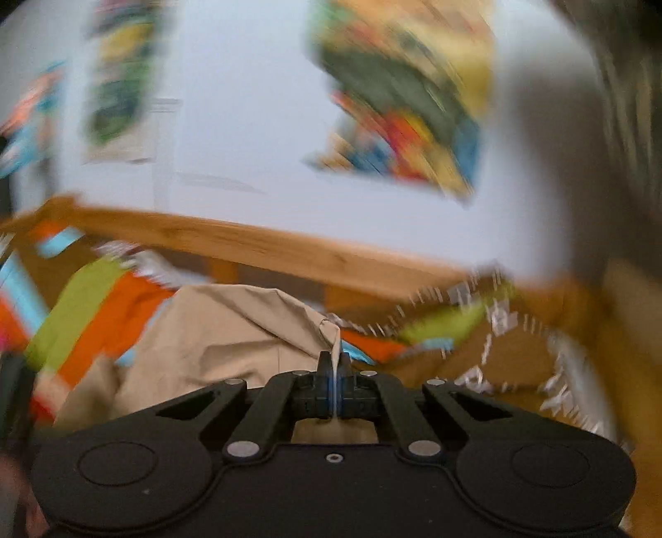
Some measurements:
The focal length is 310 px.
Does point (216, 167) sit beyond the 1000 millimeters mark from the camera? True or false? false
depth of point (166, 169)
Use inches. It's about 19.5 inches away.
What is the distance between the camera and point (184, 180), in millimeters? Roughly 492 millimeters from the viewpoint.
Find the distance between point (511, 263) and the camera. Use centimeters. Roughly 39.9 centimeters from the viewpoint.
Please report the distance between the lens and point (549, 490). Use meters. Close to 0.036 meters.
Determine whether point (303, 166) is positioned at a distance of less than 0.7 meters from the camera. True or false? true
